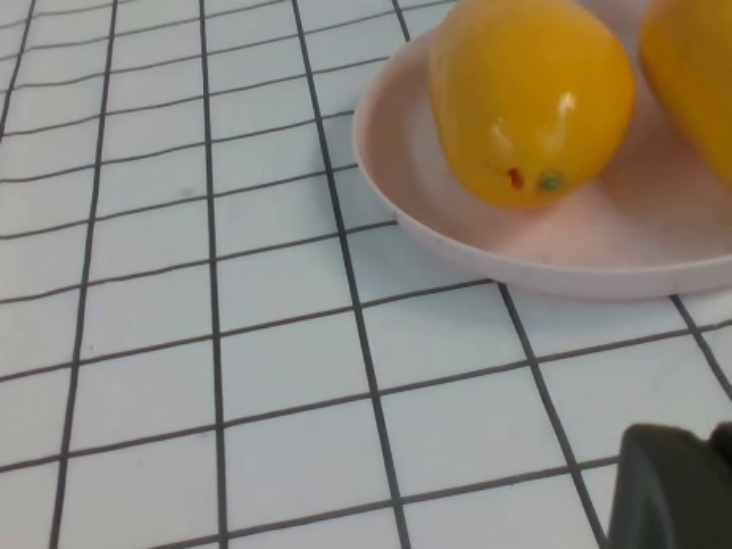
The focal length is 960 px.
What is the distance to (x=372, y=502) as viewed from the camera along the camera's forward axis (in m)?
0.271

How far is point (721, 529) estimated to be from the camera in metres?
0.085

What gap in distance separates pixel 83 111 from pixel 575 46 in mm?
265

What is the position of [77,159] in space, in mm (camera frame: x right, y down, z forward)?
(-134, -54, 443)

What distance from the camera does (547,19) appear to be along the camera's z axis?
32.2cm

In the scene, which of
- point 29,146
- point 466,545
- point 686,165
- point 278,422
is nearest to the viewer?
point 466,545

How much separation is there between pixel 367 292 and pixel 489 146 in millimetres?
67

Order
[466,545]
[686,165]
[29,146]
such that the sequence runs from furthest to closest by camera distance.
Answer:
[29,146] > [686,165] > [466,545]

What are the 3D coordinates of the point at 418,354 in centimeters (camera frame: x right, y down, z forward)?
(1.7, 2.6, 31.0)

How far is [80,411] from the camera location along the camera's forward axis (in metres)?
0.320

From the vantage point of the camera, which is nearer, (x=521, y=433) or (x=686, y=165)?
(x=521, y=433)

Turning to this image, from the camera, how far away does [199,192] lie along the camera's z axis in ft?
1.322

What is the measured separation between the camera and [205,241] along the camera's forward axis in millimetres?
377

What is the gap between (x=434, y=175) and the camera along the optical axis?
0.375 metres

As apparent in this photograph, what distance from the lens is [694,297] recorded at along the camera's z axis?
30.8 cm

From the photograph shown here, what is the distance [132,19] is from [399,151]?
0.239m

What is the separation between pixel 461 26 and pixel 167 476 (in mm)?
183

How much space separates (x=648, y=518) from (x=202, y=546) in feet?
0.663

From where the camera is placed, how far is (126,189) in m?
0.416

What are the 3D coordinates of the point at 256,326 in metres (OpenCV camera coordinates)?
(-0.039, 0.018, 0.336)

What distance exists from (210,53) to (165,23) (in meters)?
0.054

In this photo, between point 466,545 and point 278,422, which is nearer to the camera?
point 466,545

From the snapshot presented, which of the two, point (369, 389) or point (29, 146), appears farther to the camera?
point (29, 146)
